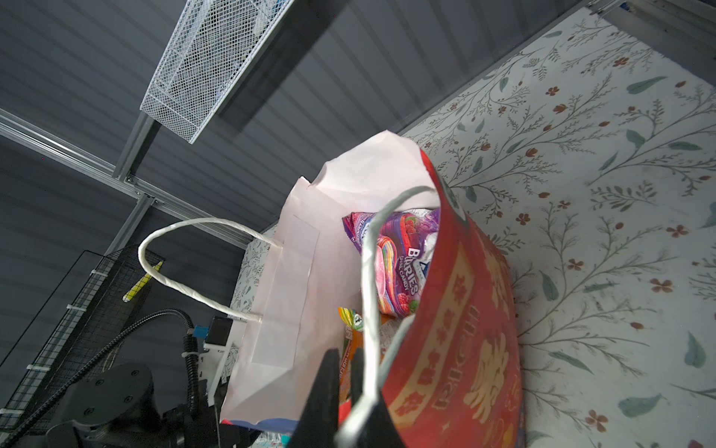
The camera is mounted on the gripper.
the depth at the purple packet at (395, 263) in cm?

23.4 cm

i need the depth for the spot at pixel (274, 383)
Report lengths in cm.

19.9 cm

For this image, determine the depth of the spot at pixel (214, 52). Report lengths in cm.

43.2 cm

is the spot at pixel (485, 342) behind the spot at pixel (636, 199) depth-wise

no

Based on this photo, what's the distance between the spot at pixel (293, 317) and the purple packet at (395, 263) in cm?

10.4 cm

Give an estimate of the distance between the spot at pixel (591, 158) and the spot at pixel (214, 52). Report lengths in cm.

58.7 cm

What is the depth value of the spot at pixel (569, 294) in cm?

28.1 cm

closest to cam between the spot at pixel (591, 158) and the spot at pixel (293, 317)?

the spot at pixel (293, 317)

